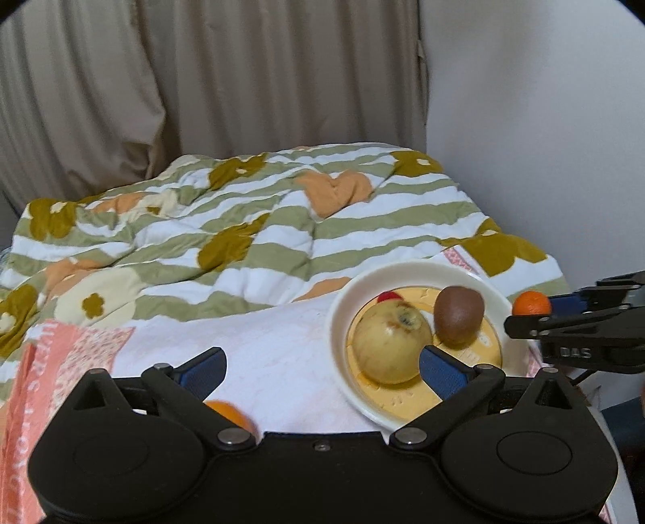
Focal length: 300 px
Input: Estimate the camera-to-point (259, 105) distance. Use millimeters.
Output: 1111 mm
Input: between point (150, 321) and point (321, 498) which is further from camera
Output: point (150, 321)
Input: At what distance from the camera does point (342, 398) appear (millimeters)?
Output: 257 mm
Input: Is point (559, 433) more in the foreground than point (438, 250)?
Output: yes
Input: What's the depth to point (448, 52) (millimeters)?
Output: 799 mm
